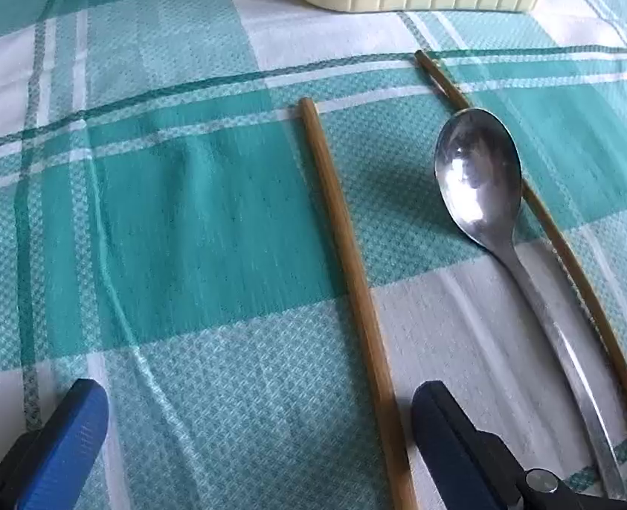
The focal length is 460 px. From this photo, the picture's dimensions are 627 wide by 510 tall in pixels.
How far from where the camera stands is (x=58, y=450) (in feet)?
0.26

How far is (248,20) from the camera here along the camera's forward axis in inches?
7.51

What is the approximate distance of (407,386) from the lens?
0.12 meters

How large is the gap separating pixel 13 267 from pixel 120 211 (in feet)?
0.13

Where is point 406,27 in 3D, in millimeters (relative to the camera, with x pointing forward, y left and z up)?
(199, -47, 109)

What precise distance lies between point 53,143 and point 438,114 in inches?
5.82

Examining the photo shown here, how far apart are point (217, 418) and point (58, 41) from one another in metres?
0.19

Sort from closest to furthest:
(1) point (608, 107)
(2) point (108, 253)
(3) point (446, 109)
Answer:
(2) point (108, 253) → (3) point (446, 109) → (1) point (608, 107)

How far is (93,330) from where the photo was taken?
0.12 meters

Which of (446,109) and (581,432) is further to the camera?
(446,109)

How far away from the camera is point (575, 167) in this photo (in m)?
0.17

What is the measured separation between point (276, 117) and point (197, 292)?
7.3 centimetres

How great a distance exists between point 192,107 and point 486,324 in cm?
12.6

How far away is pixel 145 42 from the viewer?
0.588 feet

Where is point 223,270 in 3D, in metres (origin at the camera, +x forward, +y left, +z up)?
(0.132, 0.026, -0.005)

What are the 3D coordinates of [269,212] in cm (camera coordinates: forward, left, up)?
(14.3, 1.4, 1.3)

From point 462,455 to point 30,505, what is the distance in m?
0.09

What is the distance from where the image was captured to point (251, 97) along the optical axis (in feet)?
0.55

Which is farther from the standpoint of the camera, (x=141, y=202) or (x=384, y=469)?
(x=141, y=202)

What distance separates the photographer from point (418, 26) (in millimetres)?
200

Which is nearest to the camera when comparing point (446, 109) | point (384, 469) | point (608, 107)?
point (384, 469)

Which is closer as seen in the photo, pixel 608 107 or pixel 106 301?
pixel 106 301

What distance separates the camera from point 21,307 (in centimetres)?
11.9
